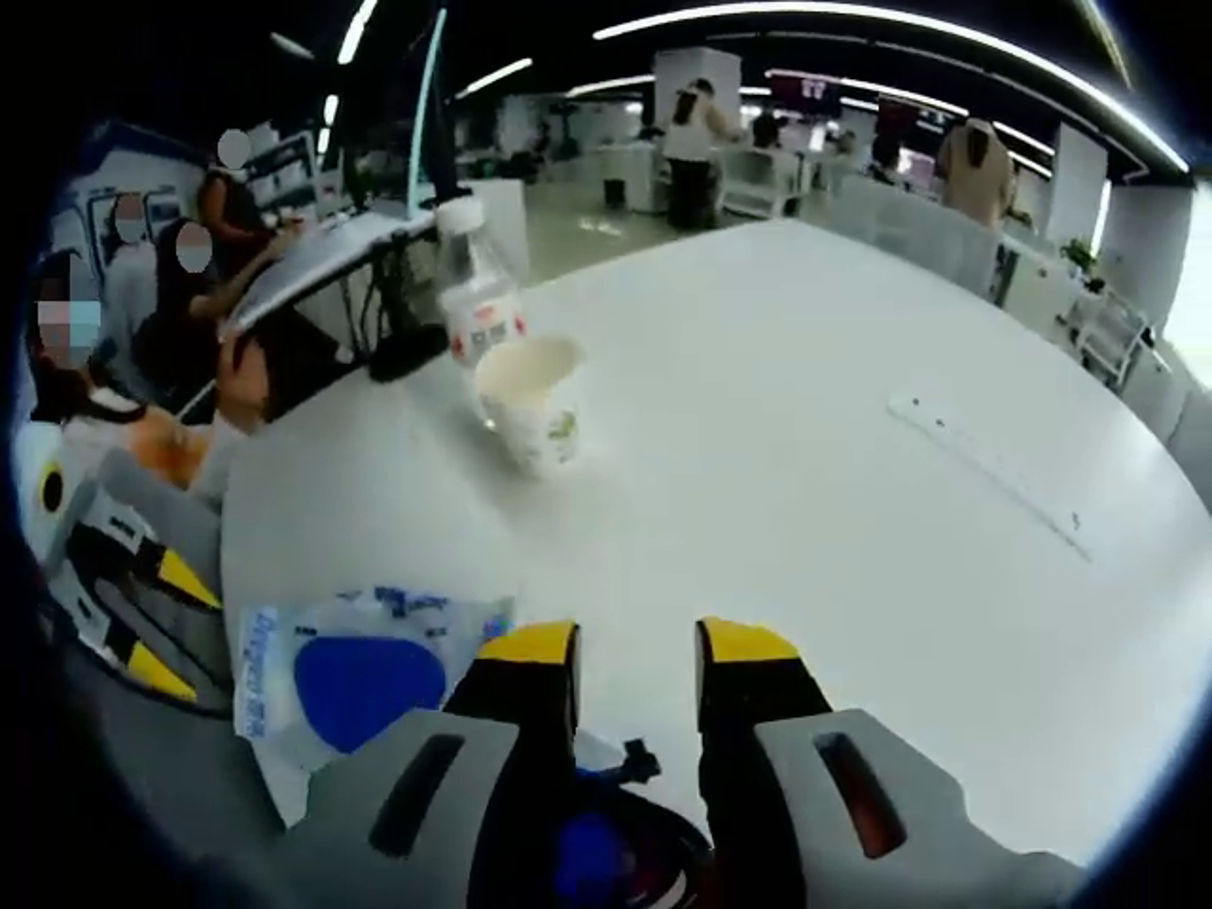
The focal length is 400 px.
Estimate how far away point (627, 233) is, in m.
3.051
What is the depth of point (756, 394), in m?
0.325
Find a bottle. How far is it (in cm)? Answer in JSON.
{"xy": [478, 285], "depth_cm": 22.5}
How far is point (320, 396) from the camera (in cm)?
37.0
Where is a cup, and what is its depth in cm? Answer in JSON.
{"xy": [527, 383], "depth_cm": 23.5}
